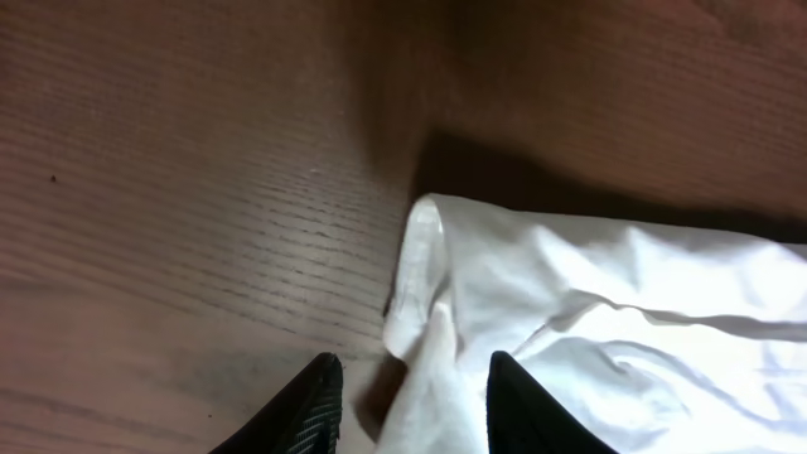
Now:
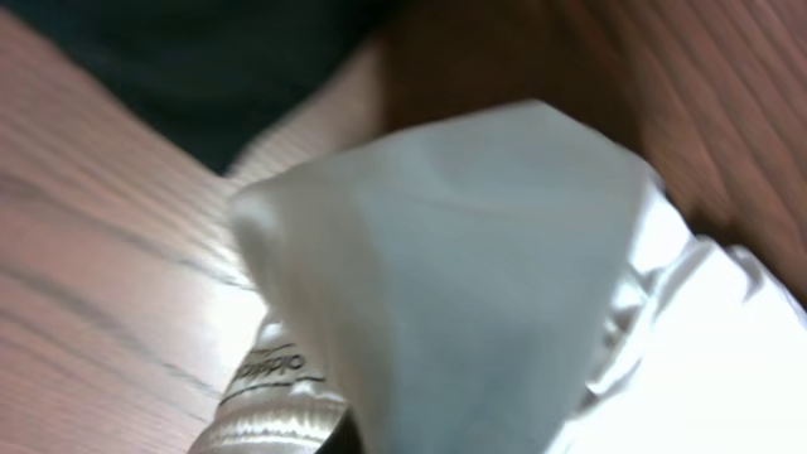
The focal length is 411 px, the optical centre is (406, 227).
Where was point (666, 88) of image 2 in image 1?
out of view
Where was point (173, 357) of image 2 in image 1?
[9, 382]
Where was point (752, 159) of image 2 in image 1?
out of view
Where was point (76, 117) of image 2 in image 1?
out of view
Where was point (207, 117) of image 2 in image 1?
out of view
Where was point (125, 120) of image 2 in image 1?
out of view
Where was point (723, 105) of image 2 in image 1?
out of view
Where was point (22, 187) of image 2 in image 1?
out of view
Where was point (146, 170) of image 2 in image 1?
out of view
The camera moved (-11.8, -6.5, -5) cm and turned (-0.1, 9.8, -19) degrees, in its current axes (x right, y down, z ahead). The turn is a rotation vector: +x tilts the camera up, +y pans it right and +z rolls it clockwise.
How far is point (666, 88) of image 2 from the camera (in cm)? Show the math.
Same point in image 1: out of view, so can't triangulate
Estimated depth ≈ 19.5 cm
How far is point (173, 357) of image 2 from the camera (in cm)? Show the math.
Same point in image 1: (9, 382)
Lens distortion: small
Corrected for the turn = (9, 382) rotated by (0.1, -9.8, 19) degrees = (-194, 234)
Disparity in x = -194 - 173 = -367 px
Pixels from centre = -194 - 406 = -600 px
Depth = (focal length × move right - pixels from centre × move ahead) / disparity = (411 × (-11.8) - (-600) × (-5)) / (-367) = (-4849.8 - 3000) / (-367) = -7849.8 / (-367) = 21.4 cm
